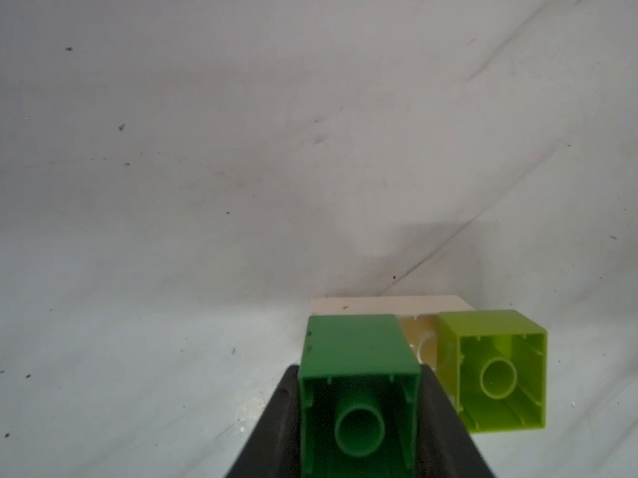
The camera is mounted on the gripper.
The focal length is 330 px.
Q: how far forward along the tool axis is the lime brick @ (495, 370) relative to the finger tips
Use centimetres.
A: 1.2 cm.
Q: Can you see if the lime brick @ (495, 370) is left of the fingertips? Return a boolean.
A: False
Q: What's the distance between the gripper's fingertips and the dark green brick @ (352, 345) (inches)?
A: 0.5 in.
